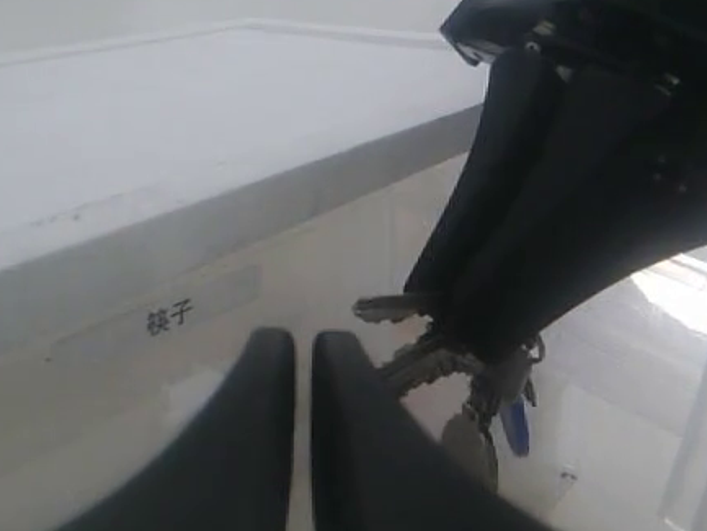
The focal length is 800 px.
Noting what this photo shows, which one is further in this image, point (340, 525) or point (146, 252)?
point (146, 252)

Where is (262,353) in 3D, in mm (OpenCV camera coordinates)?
(-12, 12, 108)

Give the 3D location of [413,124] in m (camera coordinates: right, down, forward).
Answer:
(0.020, -0.046, 0.264)

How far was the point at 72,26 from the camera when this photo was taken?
55.1 cm

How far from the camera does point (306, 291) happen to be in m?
0.247

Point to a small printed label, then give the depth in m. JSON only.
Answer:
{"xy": [167, 319], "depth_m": 0.201}

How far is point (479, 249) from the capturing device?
19.2 centimetres

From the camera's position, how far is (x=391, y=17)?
0.827 metres

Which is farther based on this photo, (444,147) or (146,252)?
(444,147)

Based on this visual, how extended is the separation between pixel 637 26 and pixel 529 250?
0.052m

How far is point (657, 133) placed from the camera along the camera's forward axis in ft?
0.545

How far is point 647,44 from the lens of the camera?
16.7 cm

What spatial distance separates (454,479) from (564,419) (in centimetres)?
40.2

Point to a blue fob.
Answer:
[516,420]

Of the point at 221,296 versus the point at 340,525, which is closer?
the point at 340,525

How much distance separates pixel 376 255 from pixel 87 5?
1.273 ft

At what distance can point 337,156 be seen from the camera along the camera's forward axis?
23.2cm

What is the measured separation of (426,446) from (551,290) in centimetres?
10.7

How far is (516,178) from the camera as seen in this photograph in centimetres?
18.5
